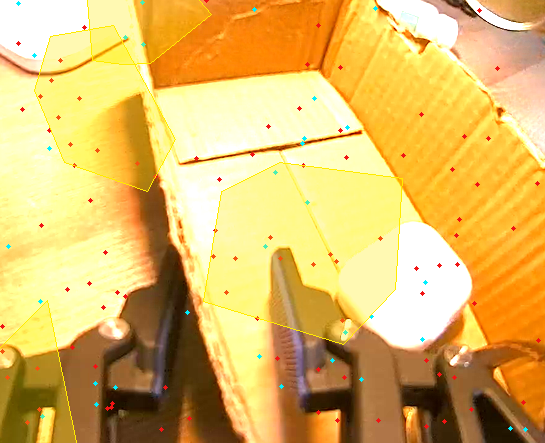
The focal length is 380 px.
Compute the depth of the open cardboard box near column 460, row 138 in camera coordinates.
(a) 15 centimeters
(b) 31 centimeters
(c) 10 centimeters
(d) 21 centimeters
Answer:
a
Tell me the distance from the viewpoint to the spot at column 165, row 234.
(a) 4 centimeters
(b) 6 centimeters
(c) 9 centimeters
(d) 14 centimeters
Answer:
d
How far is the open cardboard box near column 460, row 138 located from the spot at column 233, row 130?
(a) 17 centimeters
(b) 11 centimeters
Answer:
b
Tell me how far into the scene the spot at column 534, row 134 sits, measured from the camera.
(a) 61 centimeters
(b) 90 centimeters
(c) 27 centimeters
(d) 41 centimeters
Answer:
c
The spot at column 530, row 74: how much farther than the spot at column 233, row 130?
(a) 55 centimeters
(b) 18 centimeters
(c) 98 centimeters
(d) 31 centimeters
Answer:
b
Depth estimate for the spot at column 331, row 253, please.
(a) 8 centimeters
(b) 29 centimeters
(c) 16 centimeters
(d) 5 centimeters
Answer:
c
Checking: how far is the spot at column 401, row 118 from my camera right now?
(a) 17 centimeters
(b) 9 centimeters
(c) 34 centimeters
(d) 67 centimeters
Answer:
a
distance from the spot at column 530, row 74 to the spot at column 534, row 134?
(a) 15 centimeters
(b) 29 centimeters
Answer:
a
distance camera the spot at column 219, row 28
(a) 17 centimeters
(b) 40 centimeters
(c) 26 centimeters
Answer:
a
